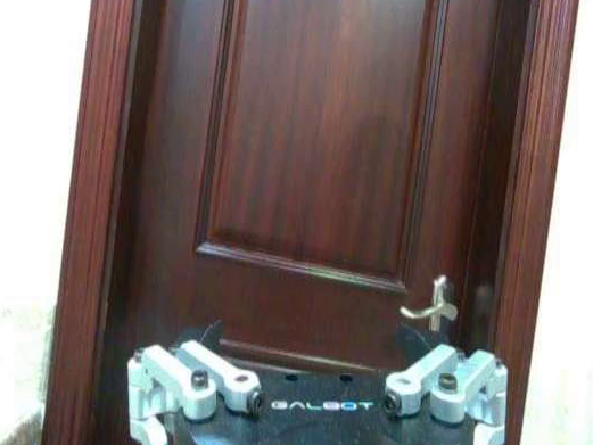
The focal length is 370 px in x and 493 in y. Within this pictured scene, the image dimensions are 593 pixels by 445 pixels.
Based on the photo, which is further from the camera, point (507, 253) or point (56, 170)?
point (507, 253)

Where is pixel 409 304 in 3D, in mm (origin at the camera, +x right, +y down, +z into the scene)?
(235, 128, 770)

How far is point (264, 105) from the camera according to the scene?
2.396ft

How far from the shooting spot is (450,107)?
30.14 inches

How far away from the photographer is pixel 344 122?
74.7 cm

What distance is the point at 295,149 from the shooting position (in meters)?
0.739

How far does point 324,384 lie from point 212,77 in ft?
2.157

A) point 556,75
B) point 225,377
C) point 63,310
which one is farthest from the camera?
point 556,75

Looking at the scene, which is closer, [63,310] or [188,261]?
[63,310]

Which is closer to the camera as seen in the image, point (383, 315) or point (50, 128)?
point (50, 128)

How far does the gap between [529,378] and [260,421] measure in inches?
29.47

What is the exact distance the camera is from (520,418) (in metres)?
0.665

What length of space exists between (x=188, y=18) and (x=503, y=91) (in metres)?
0.634

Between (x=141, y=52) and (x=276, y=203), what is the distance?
0.319 m

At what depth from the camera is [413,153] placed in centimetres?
76.2

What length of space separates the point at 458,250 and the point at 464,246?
16 mm

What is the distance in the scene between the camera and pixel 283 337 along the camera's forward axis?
29.50 inches

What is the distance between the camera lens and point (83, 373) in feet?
1.999

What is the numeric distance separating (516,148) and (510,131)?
33mm

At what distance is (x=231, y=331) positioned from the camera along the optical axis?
739mm

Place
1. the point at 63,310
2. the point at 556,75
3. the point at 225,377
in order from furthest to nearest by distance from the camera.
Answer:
1. the point at 556,75
2. the point at 63,310
3. the point at 225,377

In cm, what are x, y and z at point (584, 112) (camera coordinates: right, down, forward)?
(54.2, -15.6, 68.7)

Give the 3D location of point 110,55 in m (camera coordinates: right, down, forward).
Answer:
(-0.306, -0.207, 0.593)
